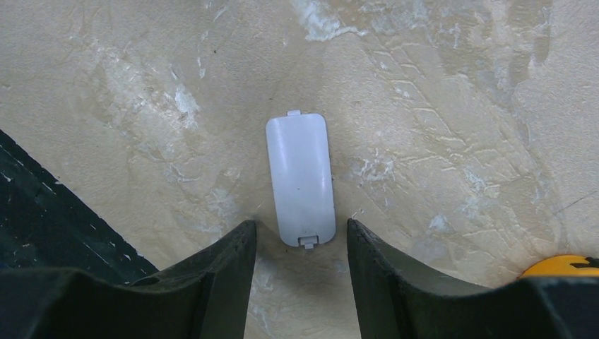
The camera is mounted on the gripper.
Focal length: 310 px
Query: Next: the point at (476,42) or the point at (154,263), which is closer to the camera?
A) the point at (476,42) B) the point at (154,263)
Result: A
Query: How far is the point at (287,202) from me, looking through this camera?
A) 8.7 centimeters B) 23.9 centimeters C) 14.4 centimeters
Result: C
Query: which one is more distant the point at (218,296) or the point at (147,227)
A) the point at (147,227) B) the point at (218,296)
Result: A
